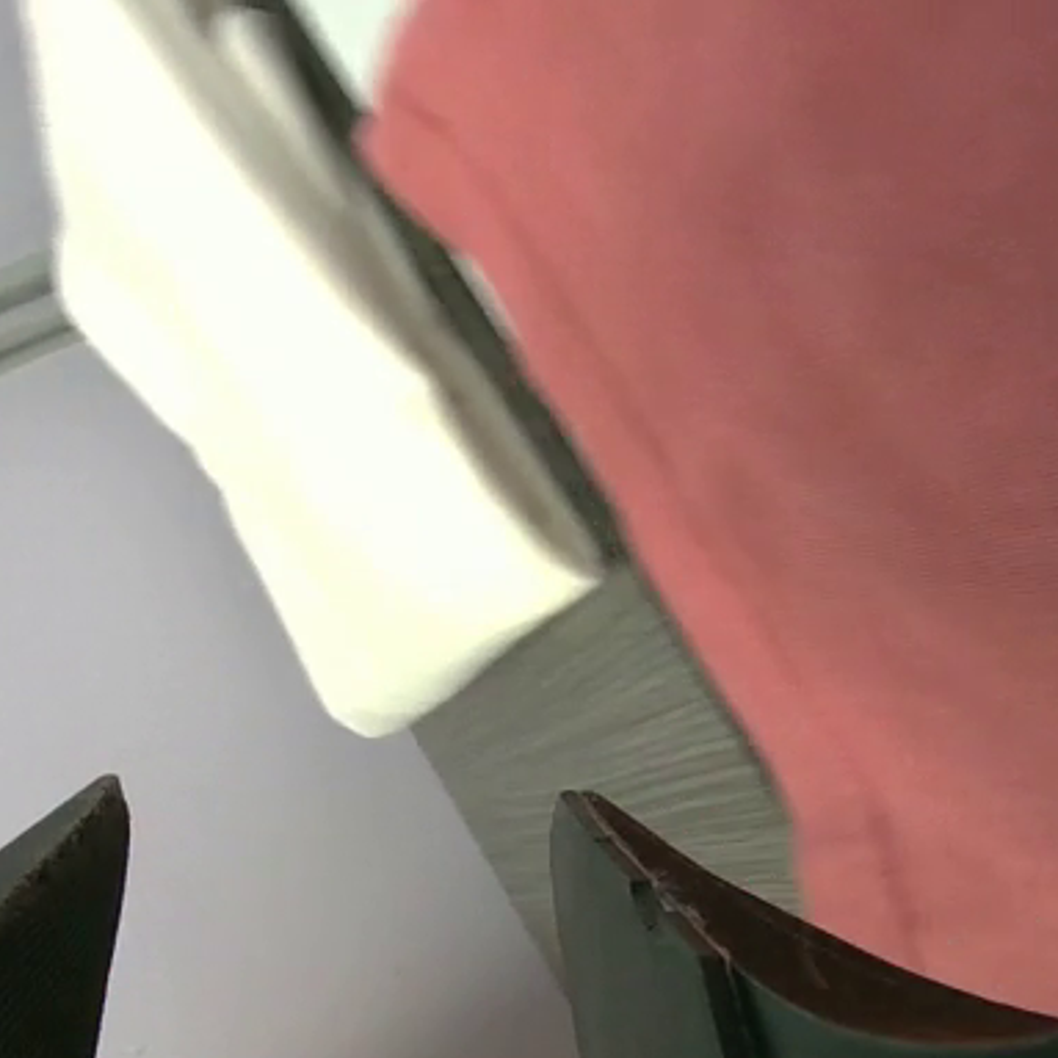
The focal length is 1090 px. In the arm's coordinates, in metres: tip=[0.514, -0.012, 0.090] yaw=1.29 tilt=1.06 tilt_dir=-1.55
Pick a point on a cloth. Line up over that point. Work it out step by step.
Cloth: pixel (874, 283)
Spot straight below the gripper: (773, 556)
Offset right in the picture ≈ -0.009 m (measured in the arm's xy plane; from this camera angle, the point appears right of the landing spot)
Offset up in the picture ≈ 0.049 m
Picture right, in the arm's axes = (cos(yaw), sin(yaw)) = (cos(1.29), sin(1.29)) = (0.277, 0.961)
Picture up, in the arm's axes = (-sin(yaw), cos(yaw)) = (-0.961, 0.277)
Move = offset right × picture right + offset up × picture up = -0.009 × (0.277, 0.961) + 0.049 × (-0.961, 0.277) = (-0.050, 0.005) m
Goal = tip + move = (0.514, -0.012) + (-0.050, 0.005) = (0.464, -0.007) m
Length of the move = √((-0.050)² + 0.005²) = 0.050 m
Lined up already (within 0.02 m)? 0.050 ≥ 0.02, so no
